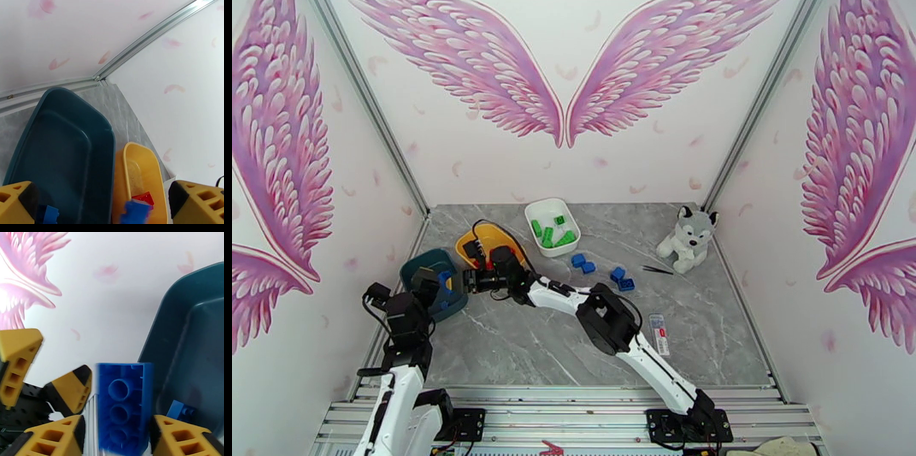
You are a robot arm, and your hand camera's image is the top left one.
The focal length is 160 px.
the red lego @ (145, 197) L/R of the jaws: right
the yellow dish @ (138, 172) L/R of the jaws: right
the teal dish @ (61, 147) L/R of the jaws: left
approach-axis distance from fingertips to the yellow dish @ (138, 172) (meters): 0.236
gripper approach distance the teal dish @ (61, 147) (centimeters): 16.1
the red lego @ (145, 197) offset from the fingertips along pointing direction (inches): 5.0
